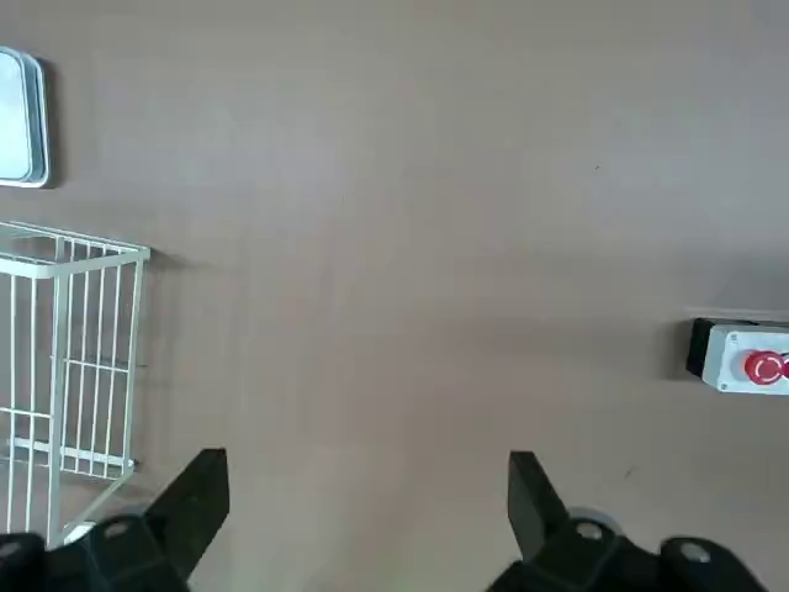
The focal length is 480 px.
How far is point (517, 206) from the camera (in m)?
0.566
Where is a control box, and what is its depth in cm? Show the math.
Location: (737, 357)
Edges: (736, 391), (741, 321)
Size in pixels = sqrt((741 - 736)^2 + (391 - 321)^2) = 70 px
True size: about 8.0 cm
Depth = focal length * true size / size in pixels = 480 * 8.0 / 70 = 54.9 cm
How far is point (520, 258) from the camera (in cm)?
57.8
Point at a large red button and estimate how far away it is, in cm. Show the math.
Location: (762, 364)
Edges: (764, 350), (764, 385)
Size in pixels = 385 - 350 = 35 px
True size: about 3.8 cm
Depth = focal length * true size / size in pixels = 480 * 3.8 / 35 = 52.1 cm
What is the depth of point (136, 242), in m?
0.590
